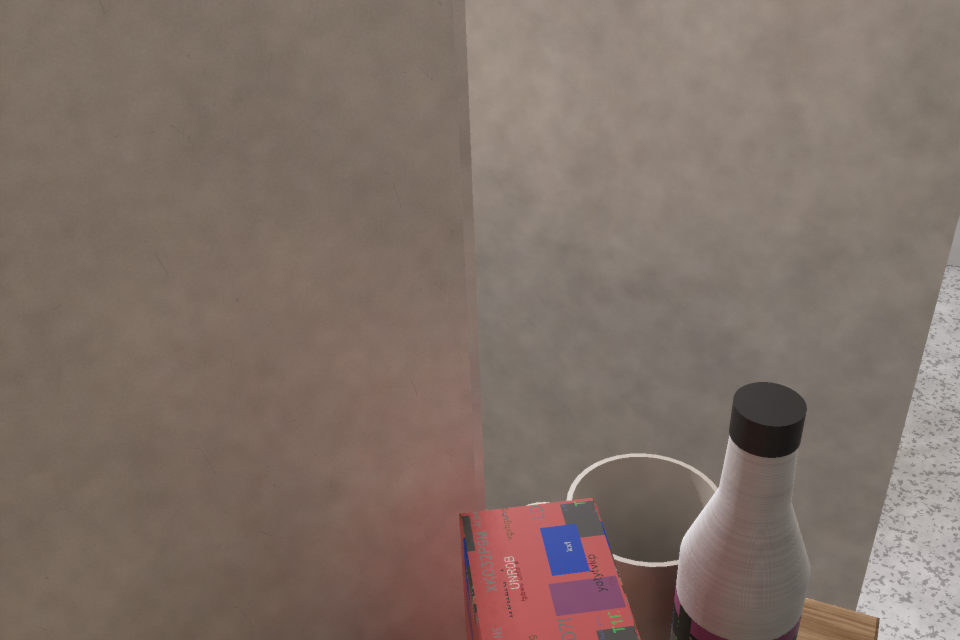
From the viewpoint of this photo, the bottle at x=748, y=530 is 436 millimeters away.
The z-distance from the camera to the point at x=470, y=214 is 407 millimeters.
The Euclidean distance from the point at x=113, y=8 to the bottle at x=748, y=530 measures 325 millimeters.
